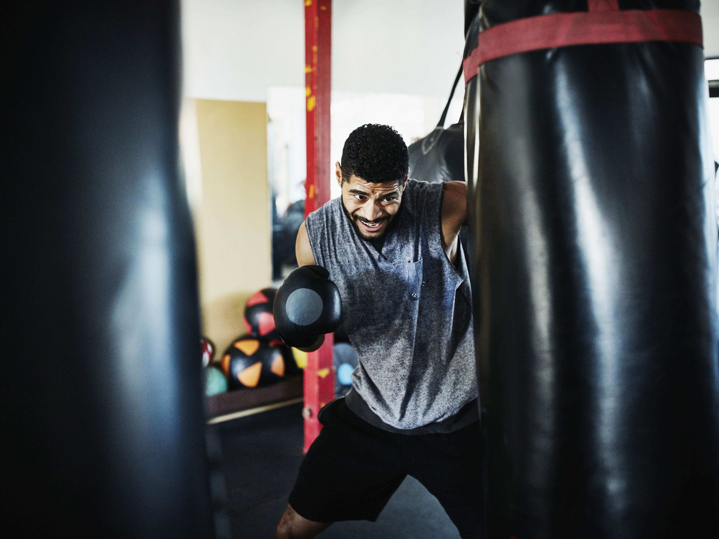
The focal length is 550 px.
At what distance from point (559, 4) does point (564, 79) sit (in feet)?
0.31

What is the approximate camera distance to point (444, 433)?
155 centimetres

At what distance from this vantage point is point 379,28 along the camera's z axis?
4441 millimetres

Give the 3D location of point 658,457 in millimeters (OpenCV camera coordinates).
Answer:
(374, 236, 686)

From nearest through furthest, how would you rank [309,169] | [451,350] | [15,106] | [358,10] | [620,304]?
[15,106] < [620,304] < [451,350] < [309,169] < [358,10]

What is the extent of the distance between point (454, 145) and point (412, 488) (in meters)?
1.67

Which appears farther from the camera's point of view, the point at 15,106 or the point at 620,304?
the point at 620,304

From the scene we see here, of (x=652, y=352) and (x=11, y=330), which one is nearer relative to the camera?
(x=11, y=330)

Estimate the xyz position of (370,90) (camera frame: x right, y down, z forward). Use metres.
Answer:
(0.09, -1.49, 4.54)

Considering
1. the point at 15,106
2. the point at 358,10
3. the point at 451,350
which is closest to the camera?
the point at 15,106

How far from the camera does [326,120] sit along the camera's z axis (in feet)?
8.80

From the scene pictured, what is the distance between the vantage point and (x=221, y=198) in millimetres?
3744

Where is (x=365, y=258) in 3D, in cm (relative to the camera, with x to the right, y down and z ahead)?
(2, -3, 159)

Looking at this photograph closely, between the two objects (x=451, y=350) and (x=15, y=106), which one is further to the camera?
(x=451, y=350)

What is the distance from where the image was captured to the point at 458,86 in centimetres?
476

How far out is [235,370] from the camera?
3508 mm

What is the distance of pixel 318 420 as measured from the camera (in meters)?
1.86

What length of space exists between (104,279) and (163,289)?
0.10ft

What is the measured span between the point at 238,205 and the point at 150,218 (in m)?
3.62

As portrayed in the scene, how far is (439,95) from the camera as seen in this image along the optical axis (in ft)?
15.7

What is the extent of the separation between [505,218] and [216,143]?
327 cm

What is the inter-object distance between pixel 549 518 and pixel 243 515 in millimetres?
1931

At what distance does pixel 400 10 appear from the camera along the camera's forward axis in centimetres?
446
